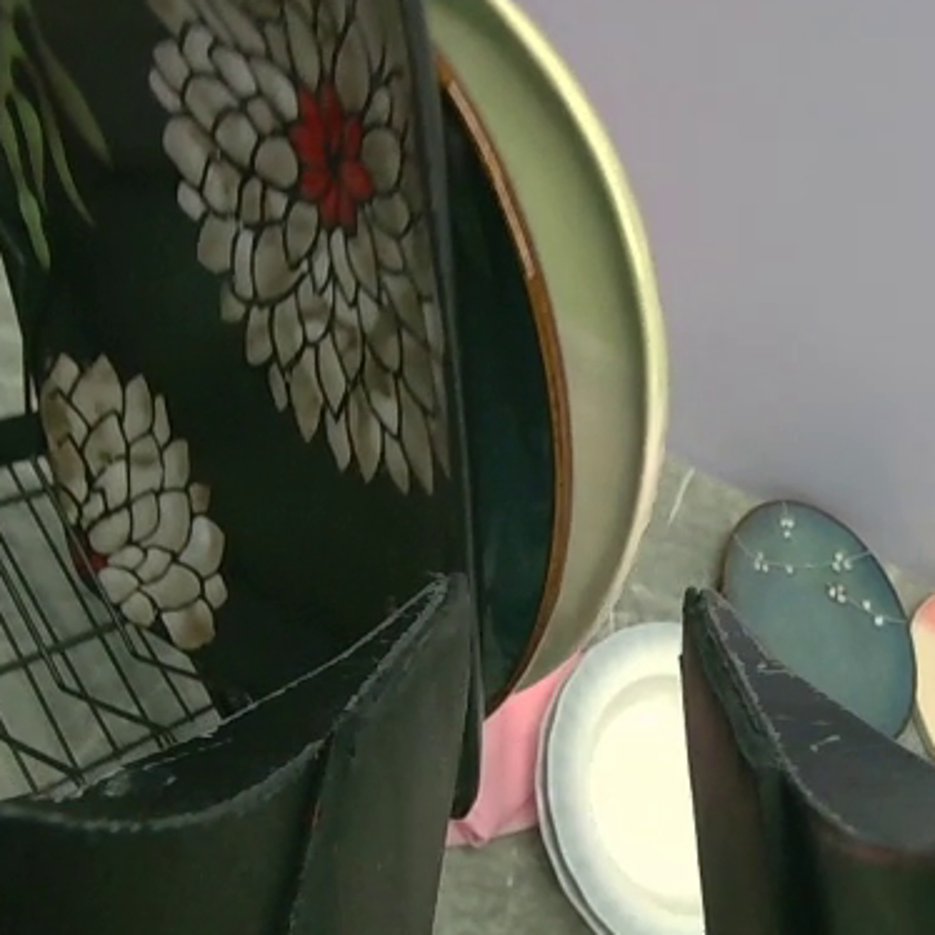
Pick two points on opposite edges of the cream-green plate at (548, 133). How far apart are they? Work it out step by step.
Actual size ≈ 13.2 cm
Opposite edges: (520, 11), (609, 605)
Size in pixels = √((609 − 520)² + (605 − 11)²) = 601 px
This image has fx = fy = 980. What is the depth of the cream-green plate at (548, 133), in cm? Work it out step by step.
Depth = focal length × actual size / size in pixels = 980 × 13.2 / 601 = 21.5 cm
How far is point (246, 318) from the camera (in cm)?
24.1
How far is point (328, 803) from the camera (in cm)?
7.9
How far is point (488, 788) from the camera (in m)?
0.550
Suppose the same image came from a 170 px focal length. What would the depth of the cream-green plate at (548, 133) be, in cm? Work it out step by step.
Depth = focal length × actual size / size in pixels = 170 × 13.2 / 601 = 3.7 cm
